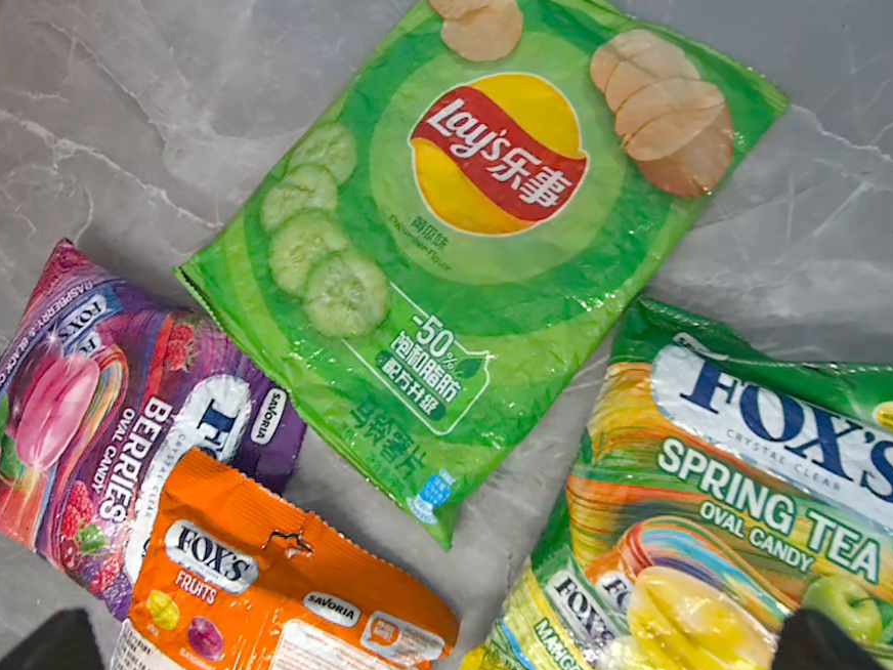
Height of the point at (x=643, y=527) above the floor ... 0.03 m
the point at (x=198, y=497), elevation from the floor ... 0.03 m
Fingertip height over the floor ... 0.20 m
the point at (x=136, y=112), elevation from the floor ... 0.00 m
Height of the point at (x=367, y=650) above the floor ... 0.03 m
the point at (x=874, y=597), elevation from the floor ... 0.03 m
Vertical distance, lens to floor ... 0.30 m
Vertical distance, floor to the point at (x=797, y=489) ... 0.03 m
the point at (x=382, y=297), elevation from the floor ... 0.02 m
